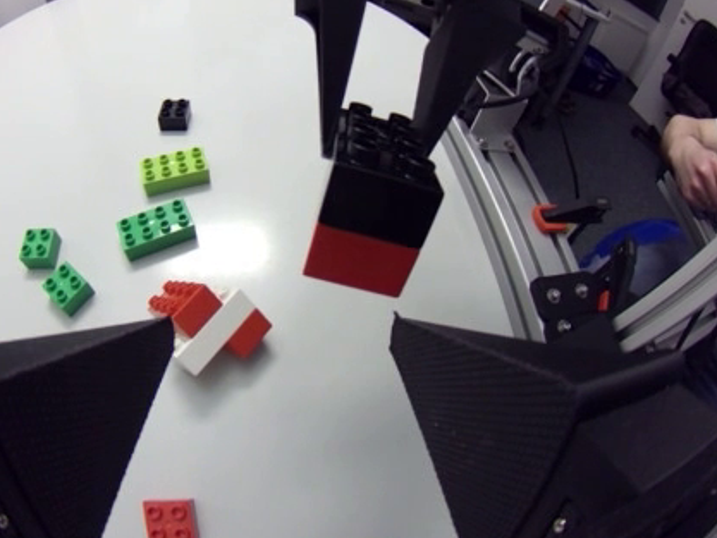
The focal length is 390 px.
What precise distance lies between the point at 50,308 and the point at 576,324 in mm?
441

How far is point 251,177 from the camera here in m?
0.356

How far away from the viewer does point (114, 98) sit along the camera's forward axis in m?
0.370

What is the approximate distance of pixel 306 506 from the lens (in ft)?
0.770

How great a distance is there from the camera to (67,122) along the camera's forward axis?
1.110 ft

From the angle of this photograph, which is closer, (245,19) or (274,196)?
(274,196)

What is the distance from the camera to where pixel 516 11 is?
127 mm

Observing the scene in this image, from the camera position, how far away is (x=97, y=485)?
0.061 meters

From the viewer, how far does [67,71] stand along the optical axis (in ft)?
1.246

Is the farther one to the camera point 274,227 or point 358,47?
point 358,47

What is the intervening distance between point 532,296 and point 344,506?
220mm

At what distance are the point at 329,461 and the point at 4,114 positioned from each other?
553 millimetres

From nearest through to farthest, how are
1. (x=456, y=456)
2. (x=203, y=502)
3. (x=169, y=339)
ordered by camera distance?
1. (x=456, y=456)
2. (x=169, y=339)
3. (x=203, y=502)

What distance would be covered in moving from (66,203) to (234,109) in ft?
0.704

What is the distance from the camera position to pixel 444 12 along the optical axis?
14.3cm

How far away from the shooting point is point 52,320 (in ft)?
0.794

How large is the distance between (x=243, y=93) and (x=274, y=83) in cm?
4.4

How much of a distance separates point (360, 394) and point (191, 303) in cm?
14.0

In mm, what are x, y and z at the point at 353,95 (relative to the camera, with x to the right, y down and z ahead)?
(-1, -214, 453)

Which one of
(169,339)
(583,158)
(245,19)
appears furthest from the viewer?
(583,158)

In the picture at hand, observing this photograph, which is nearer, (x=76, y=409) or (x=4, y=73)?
(x=76, y=409)

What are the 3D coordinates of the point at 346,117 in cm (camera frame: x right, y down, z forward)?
(-0.3, -5.4, 13.3)

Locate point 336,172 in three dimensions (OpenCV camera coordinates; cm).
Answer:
(-0.5, -2.5, 9.9)
